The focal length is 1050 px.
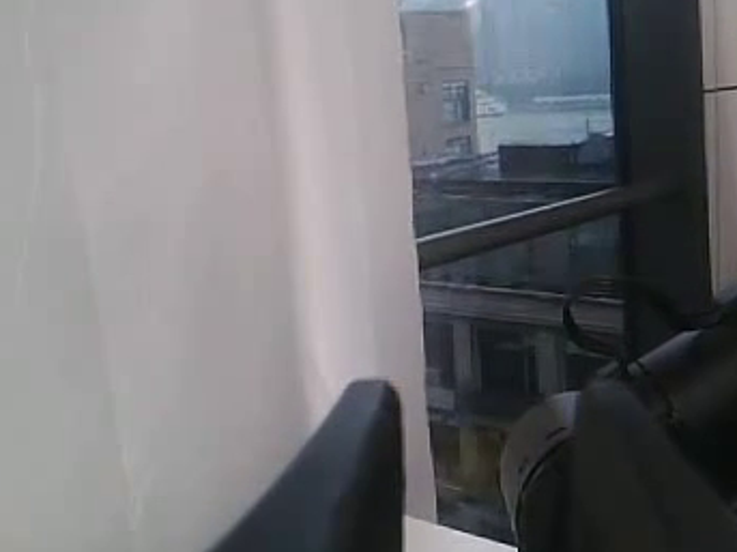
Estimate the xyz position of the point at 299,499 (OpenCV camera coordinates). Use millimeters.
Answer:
(-6, 19, 92)

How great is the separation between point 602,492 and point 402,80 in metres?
1.01

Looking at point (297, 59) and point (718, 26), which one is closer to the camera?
point (297, 59)

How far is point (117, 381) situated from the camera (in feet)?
2.92

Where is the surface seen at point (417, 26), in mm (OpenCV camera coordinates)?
(95, -490, 2048)

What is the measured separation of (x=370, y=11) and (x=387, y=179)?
171 mm

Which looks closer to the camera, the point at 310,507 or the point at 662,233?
the point at 310,507

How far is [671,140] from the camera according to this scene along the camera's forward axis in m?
2.48

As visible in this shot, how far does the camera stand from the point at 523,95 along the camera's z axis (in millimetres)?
2293

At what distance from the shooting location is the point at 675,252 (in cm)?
255.8

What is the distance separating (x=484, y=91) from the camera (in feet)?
7.26

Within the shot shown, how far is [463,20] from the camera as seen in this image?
2125 millimetres

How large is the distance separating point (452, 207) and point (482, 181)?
0.12 metres

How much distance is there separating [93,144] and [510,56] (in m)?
1.54

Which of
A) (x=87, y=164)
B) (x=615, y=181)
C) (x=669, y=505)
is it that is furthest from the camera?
(x=615, y=181)

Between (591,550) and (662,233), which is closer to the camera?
(591,550)

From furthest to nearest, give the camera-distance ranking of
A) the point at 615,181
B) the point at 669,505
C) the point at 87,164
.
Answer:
the point at 615,181, the point at 87,164, the point at 669,505

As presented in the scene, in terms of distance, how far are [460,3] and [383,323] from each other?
46.58 inches

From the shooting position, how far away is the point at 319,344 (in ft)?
3.49

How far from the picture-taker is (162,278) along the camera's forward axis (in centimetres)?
90.5

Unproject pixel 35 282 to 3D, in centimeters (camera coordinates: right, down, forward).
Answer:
(-24.4, 0.3, 81.8)

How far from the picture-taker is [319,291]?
104.6cm

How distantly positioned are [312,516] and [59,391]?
2.625 ft
